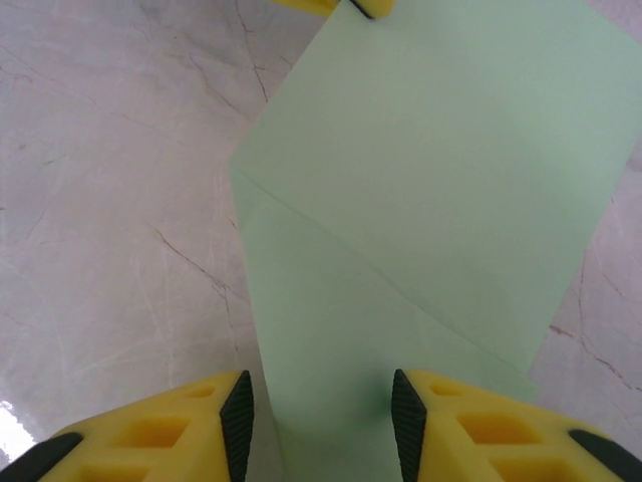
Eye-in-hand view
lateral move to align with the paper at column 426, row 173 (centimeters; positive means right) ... 3
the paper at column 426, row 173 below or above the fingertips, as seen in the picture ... above
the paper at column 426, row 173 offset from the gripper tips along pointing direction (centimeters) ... 4
